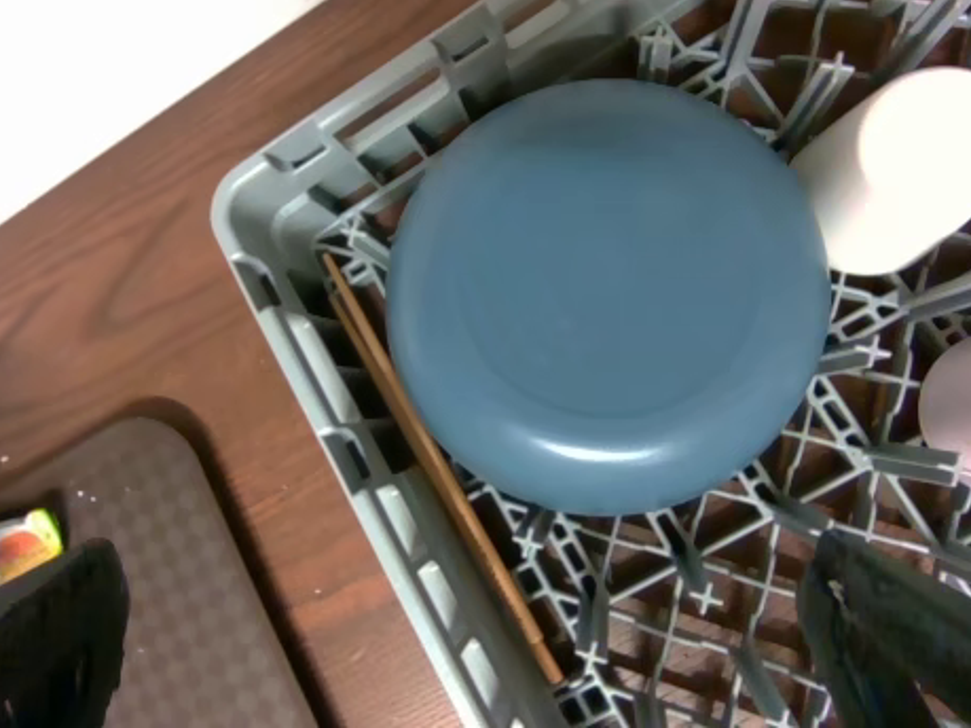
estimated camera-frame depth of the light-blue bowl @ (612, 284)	27.1 centimeters.
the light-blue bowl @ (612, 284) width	17.7 centimeters.
